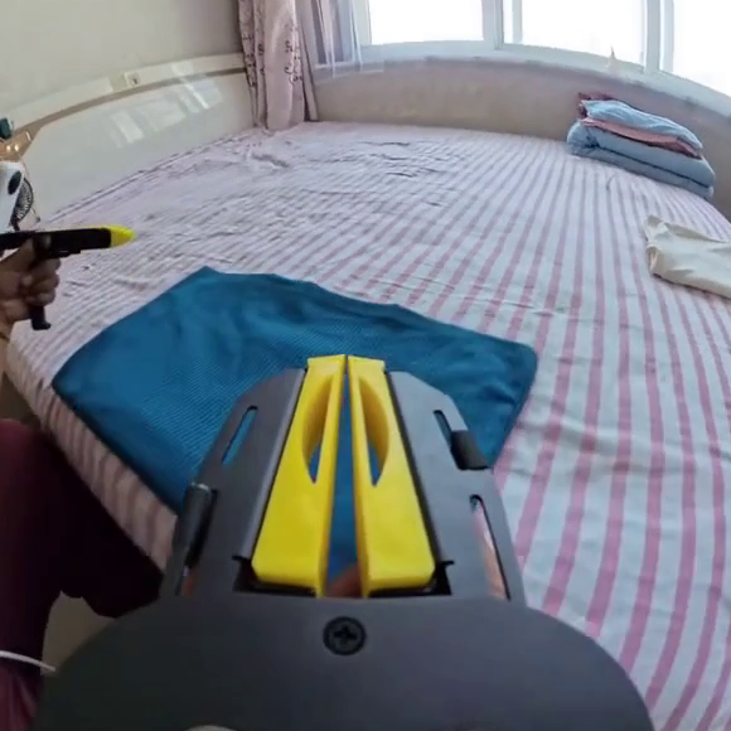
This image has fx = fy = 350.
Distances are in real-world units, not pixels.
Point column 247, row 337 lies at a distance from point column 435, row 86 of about 88 inches.
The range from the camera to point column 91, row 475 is 15 inches.
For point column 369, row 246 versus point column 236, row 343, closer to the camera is point column 236, row 343.
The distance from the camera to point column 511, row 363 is 17 inches.
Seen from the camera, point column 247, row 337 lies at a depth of 20 inches.
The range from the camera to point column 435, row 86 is 71 inches.
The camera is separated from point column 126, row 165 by 62 inches.
